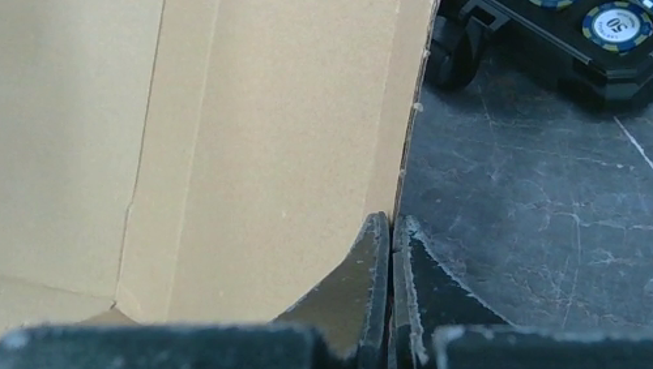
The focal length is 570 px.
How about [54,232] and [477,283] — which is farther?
[54,232]

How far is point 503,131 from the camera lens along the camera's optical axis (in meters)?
0.37

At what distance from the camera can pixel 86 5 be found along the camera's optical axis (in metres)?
0.36

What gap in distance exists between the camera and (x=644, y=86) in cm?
30.8

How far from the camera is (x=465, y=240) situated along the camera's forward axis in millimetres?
342

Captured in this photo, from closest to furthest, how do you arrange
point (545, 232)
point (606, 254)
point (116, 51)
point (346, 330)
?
point (346, 330) < point (606, 254) < point (545, 232) < point (116, 51)

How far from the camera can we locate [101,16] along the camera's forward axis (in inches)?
14.20

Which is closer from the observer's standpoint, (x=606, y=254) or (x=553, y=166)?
(x=606, y=254)

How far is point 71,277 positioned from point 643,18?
392 mm

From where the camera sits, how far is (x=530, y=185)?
343mm

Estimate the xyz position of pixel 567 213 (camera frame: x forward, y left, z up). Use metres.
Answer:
(0.325, -0.145, -0.018)

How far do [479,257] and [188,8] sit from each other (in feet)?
0.75

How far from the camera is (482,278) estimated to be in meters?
0.33

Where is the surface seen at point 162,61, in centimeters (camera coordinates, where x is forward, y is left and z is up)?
(35.8, 9.9, 7.6)

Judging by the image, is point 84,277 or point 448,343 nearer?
point 448,343

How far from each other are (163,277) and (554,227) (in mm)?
236

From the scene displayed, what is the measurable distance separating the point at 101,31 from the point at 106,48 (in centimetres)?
1.1

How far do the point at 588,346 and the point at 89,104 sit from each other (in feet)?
1.24

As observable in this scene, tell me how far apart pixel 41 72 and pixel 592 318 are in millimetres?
356

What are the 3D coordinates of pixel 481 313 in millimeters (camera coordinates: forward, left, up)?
(80, -22, -19)

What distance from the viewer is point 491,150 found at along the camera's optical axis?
14.47 inches

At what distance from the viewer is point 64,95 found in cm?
37.0

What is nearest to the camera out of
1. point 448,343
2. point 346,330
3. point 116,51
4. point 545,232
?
point 448,343
